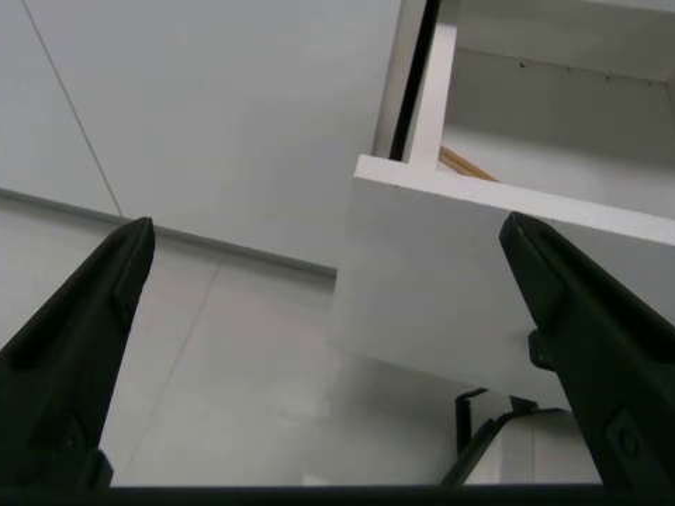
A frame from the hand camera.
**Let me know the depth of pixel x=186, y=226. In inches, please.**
28.6 inches.

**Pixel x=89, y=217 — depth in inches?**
33.7 inches.

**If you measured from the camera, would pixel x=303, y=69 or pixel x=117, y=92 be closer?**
Pixel x=303, y=69.

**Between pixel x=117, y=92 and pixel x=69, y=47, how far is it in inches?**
2.6 inches.

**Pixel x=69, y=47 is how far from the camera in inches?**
19.4 inches.

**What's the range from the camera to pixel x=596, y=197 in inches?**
19.0 inches.

